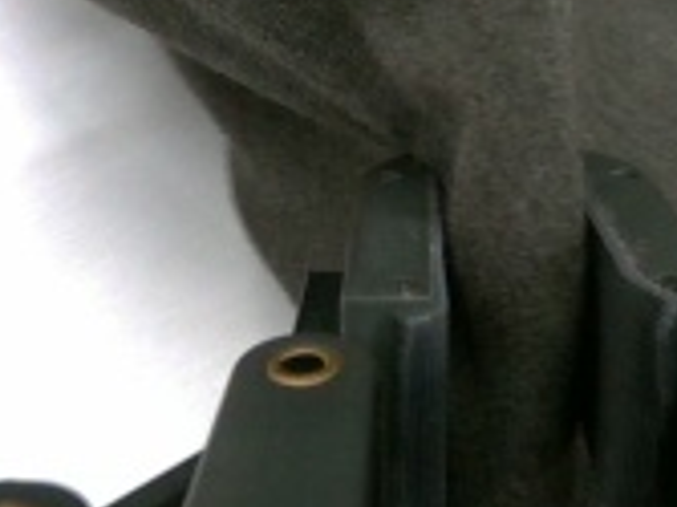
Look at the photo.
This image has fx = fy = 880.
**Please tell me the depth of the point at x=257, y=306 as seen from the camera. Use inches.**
7in

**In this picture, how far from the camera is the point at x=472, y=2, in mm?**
90mm

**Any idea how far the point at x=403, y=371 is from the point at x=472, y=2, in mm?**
41mm

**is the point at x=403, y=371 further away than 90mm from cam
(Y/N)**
N

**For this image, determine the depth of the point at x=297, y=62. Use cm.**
10cm

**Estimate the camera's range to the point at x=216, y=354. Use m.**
0.16m

